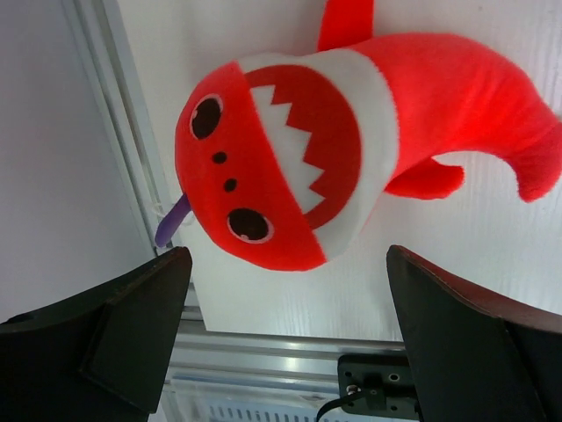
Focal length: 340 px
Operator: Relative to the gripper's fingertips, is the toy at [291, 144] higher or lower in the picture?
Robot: higher
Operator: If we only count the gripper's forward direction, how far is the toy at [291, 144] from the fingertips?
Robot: 3.6 centimetres
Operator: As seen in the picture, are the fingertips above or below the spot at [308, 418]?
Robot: above
